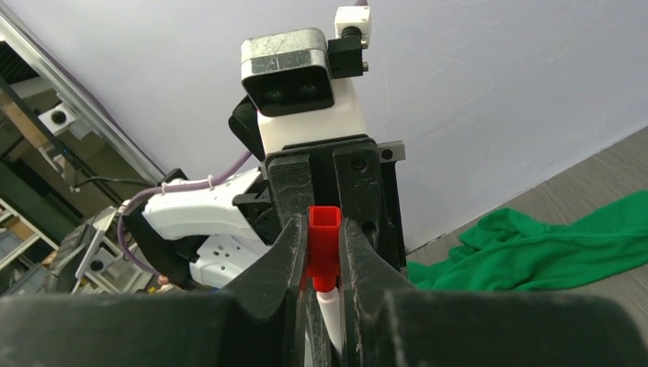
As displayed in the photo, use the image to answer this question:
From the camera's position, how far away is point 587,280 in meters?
0.476

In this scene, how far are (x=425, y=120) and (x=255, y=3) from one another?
0.341 meters

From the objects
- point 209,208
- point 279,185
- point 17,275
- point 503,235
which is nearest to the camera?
point 279,185

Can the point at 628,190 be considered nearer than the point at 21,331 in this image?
No

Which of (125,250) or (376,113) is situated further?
(376,113)

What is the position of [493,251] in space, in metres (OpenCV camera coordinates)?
(0.230, 0.092, 0.536)

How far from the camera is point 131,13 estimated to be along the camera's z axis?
64.2 cm

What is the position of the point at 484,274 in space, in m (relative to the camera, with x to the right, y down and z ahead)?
(0.213, 0.120, 0.522)

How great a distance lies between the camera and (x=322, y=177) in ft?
0.693

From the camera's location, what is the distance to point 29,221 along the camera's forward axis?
11.803 ft

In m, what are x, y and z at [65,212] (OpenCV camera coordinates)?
(-2.599, 0.296, 4.021)

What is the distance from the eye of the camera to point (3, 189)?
3707 mm

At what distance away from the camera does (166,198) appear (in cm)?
45.7

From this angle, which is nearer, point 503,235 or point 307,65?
point 307,65

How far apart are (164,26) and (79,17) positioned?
0.463ft

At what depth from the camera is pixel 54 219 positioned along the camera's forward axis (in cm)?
392.3

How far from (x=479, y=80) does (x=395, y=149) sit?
517mm

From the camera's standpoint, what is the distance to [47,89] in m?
0.838

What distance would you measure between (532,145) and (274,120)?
0.627 meters

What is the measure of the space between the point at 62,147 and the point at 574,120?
2.894 feet

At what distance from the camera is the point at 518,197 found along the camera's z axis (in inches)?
26.55

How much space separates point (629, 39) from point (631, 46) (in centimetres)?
1.3

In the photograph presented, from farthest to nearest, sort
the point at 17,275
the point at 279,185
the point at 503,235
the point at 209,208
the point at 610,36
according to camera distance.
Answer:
the point at 17,275, the point at 610,36, the point at 503,235, the point at 209,208, the point at 279,185
